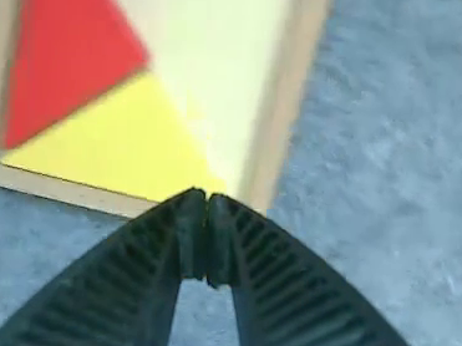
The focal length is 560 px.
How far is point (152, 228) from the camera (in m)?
0.11
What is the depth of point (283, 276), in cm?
9.8
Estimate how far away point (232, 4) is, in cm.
20.7
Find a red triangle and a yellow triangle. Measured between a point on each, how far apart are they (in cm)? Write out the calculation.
Red triangle: pixel (79, 46), depth ≈ 20.6 cm
Yellow triangle: pixel (128, 143), depth ≈ 21.3 cm
Offset in the image plane ≈ 4.0 cm
Depth offset = 21.3 - 20.6 = 0.7 cm
Distance = √(offset in the image plane² + depth offset²) = √(4.0² + 0.7²) = 4.1 cm
